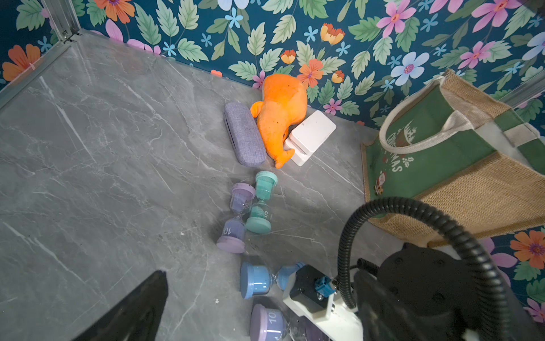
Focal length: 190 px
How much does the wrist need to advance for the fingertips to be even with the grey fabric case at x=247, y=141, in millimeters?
304
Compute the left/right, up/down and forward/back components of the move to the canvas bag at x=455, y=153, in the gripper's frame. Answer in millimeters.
right by 307; down by 26; forward by 221
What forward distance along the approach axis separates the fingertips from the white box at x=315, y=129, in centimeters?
37.8
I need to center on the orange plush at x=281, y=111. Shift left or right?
right
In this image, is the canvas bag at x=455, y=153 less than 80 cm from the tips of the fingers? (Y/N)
Y
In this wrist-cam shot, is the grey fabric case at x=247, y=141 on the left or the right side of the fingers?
left
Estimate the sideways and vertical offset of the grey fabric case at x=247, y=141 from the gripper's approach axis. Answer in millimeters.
left by 33; down by 35
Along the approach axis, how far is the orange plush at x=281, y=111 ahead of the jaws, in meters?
0.367
